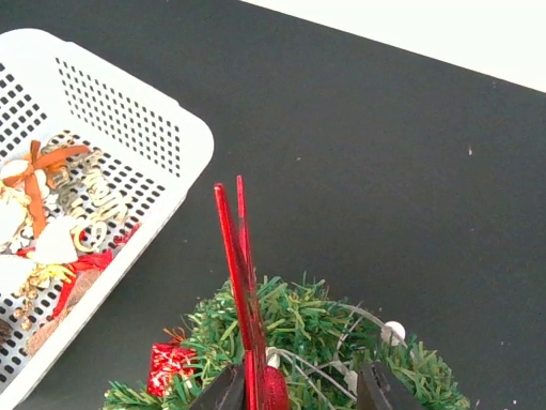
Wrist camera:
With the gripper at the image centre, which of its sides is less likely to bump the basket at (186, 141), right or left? Right.
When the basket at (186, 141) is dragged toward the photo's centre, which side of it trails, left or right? Left.
